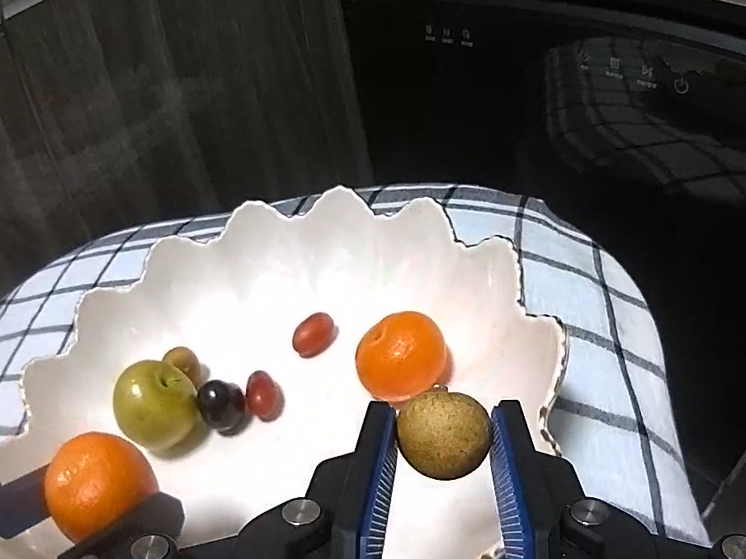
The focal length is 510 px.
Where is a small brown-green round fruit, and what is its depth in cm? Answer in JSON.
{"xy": [444, 434], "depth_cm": 11.3}
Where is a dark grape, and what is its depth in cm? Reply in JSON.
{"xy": [221, 406], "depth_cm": 23.9}
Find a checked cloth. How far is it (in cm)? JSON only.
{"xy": [609, 338], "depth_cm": 27.3}
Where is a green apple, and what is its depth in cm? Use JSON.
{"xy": [157, 401], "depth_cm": 22.2}
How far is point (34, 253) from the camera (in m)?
0.476
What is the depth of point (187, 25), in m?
0.493
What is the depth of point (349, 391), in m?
0.266
